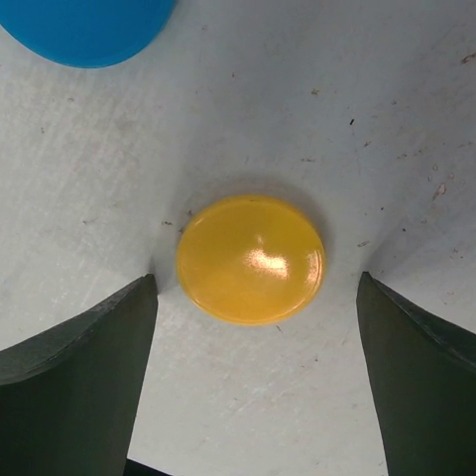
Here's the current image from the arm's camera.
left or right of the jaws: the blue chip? left
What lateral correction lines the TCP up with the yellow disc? 1mm left
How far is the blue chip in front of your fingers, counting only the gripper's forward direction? 27mm
